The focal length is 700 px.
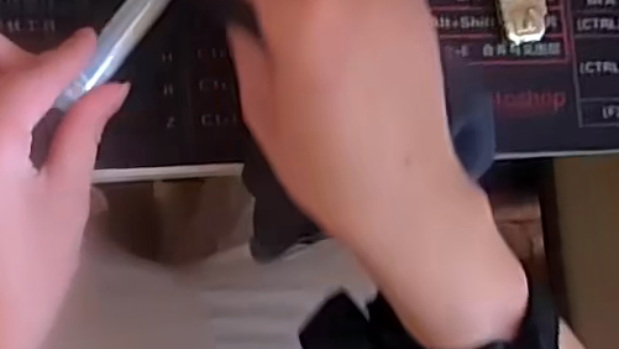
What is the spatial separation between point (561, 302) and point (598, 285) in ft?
0.120

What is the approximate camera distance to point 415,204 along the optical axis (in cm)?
25.6

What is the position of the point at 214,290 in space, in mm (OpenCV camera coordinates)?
(-67, 81, 485)

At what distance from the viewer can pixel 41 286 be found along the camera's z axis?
0.806 feet

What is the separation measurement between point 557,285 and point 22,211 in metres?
0.383

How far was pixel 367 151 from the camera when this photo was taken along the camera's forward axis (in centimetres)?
25.1

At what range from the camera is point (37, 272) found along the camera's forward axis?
0.795 ft

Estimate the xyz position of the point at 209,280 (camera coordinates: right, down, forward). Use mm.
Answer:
(-71, 75, 487)

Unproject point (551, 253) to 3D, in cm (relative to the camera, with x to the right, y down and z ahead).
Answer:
(16.0, 5.4, 50.2)

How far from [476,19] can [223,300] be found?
251mm

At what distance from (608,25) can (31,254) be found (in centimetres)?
29.3

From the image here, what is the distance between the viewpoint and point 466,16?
0.346 metres

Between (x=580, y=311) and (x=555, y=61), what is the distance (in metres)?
0.196

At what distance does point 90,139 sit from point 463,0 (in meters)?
0.187

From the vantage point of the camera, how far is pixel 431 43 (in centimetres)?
28.6

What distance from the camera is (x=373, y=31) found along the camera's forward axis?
0.258 meters

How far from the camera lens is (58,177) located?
25.4cm

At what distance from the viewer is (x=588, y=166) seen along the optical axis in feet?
1.559
